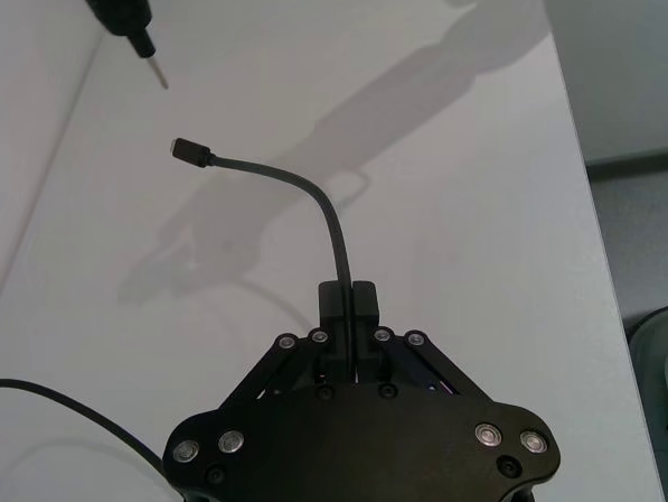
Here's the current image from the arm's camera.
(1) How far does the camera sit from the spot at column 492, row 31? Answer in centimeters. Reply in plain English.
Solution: The range from the camera to the spot at column 492, row 31 is 36.0 centimetres.
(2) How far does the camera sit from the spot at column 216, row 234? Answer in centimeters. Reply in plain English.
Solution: The range from the camera to the spot at column 216, row 234 is 35.7 centimetres.
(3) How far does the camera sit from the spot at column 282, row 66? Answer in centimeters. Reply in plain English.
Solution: The range from the camera to the spot at column 282, row 66 is 44.1 centimetres.
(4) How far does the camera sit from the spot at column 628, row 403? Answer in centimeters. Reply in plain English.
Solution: The range from the camera to the spot at column 628, row 403 is 20.9 centimetres.
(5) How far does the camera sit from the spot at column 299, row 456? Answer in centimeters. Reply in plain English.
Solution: The range from the camera to the spot at column 299, row 456 is 10.0 centimetres.
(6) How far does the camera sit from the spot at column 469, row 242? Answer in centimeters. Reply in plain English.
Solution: The range from the camera to the spot at column 469, row 242 is 27.5 centimetres.
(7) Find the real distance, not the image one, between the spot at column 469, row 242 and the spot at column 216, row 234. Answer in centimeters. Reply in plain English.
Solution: The vector from the spot at column 469, row 242 to the spot at column 216, row 234 has a length of 19.7 centimetres.
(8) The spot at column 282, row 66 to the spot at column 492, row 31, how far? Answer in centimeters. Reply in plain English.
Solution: The direct distance between the spot at column 282, row 66 and the spot at column 492, row 31 works out to 20.0 centimetres.
